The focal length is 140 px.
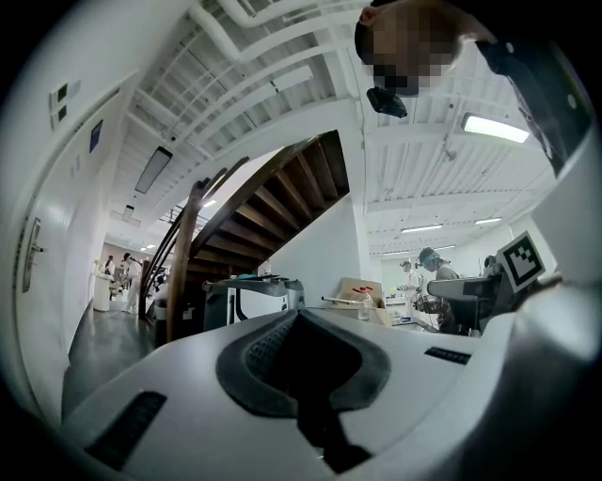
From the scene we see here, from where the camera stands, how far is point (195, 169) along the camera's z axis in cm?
163.1

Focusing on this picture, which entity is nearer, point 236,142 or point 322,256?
point 236,142

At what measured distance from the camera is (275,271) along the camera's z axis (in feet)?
7.702

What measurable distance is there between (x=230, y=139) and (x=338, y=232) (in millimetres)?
1946

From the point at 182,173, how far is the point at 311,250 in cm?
242.3

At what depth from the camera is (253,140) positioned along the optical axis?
46.73 inches

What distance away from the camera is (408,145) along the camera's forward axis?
51.69 inches

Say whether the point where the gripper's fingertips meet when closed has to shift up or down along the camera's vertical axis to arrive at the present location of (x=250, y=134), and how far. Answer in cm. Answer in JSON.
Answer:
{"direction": "up", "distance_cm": 108.8}

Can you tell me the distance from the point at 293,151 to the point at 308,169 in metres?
0.381

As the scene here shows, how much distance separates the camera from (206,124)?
1.082 meters

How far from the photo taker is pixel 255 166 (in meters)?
1.415

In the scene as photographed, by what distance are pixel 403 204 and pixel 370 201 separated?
27.36 inches

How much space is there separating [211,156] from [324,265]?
81.72 inches

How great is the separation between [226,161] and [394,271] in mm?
6126

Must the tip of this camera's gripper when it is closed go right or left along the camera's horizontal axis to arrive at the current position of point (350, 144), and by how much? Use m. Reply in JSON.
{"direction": "right", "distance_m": 0.523}

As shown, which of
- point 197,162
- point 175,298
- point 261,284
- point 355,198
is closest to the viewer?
point 261,284

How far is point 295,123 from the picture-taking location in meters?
1.040

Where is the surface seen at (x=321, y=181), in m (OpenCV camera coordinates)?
(0.322, -0.799, 1.837)

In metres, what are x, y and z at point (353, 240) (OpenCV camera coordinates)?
(0.852, -0.005, 2.090)

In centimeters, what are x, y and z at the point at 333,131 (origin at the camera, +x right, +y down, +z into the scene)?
(37.6, -113.6, 125.1)

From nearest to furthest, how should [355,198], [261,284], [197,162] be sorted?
[261,284]
[197,162]
[355,198]

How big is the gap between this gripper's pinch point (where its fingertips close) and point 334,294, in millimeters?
2072

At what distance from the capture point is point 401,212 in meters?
2.921

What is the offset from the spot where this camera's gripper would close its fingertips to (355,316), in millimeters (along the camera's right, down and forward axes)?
(357, 429, 693)

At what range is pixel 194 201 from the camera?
5.144ft

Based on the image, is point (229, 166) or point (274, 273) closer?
point (229, 166)

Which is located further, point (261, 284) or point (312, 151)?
point (312, 151)
